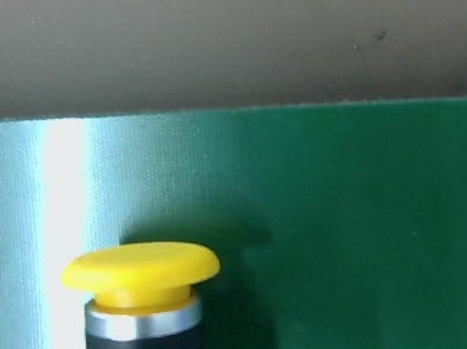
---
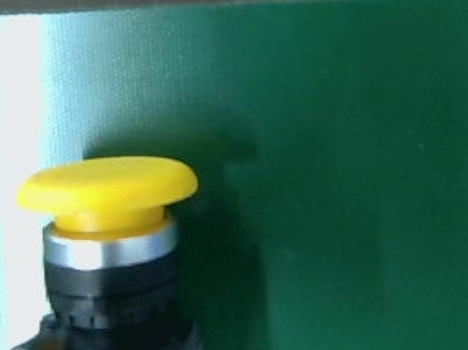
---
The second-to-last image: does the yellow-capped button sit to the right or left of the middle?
left
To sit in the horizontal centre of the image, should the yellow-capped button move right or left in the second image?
right
